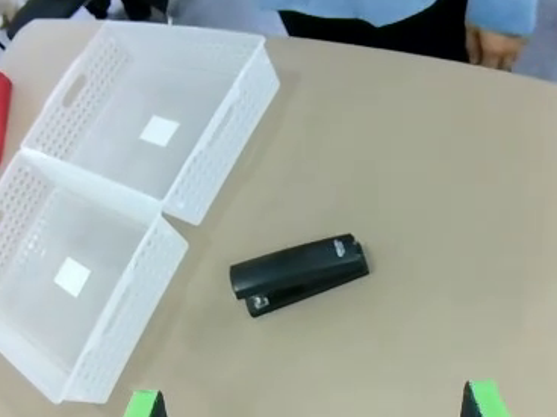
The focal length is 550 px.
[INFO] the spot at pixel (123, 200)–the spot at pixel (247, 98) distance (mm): 171
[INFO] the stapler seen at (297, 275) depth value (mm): 461
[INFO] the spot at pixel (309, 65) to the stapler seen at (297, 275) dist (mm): 279
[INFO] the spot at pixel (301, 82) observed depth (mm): 618
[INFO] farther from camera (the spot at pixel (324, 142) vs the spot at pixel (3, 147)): spot at pixel (3, 147)
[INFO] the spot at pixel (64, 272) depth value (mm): 634
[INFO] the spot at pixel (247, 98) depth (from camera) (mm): 577
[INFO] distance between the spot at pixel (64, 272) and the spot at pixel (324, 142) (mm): 348
